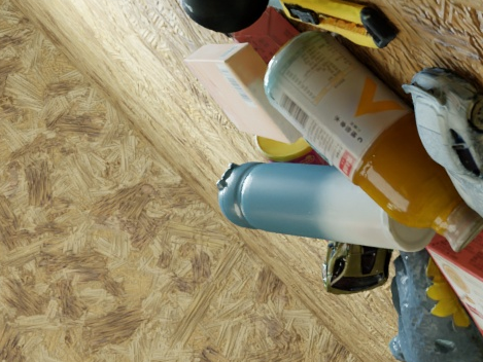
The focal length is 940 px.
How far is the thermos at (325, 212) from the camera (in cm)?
79.6
